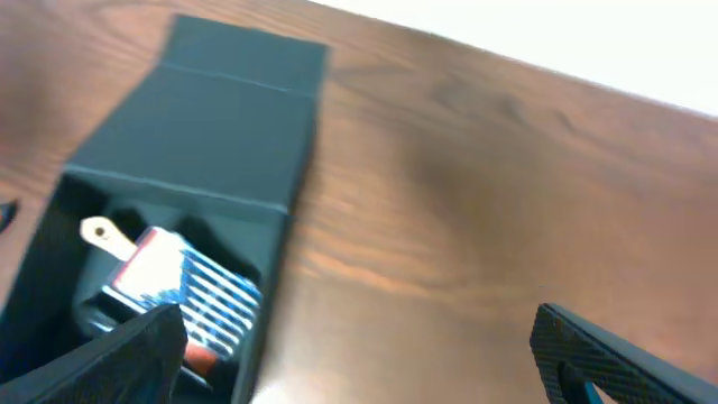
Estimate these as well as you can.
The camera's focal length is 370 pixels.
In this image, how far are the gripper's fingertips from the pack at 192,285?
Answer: 305 mm
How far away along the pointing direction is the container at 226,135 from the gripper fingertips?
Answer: 301 mm
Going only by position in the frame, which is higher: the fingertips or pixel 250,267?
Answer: pixel 250,267
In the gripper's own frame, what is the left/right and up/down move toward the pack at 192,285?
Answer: left by 160 mm, then down by 150 mm
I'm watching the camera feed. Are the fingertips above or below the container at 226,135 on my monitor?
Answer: below
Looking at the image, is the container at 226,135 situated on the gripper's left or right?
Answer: left
